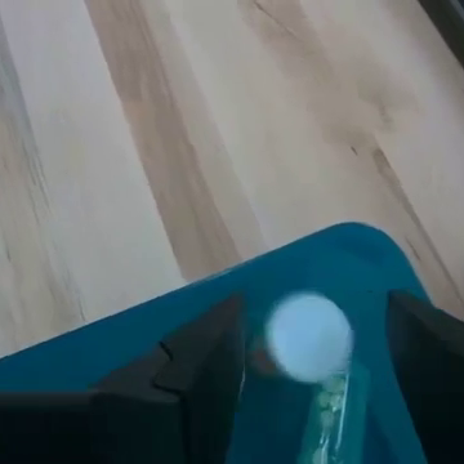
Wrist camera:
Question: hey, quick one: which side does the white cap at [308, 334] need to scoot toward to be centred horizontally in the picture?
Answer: left

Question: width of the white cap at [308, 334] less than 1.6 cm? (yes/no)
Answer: no

